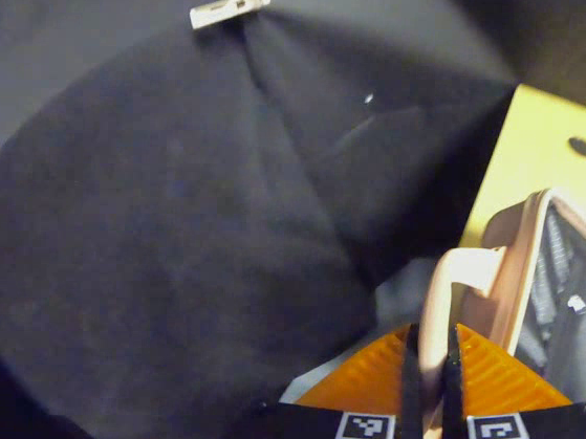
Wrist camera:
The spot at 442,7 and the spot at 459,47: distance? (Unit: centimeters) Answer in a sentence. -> The segment joining the spot at 442,7 and the spot at 459,47 has a length of 8.7 centimeters.
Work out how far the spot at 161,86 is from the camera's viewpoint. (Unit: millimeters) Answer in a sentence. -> In camera coordinates, the spot at 161,86 has a depth of 296 millimeters.
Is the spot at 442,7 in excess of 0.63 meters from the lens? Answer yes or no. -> no
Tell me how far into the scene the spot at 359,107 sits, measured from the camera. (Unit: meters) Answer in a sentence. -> The camera is separated from the spot at 359,107 by 0.481 meters.
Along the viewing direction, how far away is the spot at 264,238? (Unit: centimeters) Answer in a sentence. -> Looking through the camera, the spot at 264,238 is about 47.9 centimeters away.
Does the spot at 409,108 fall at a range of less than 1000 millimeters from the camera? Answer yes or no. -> yes
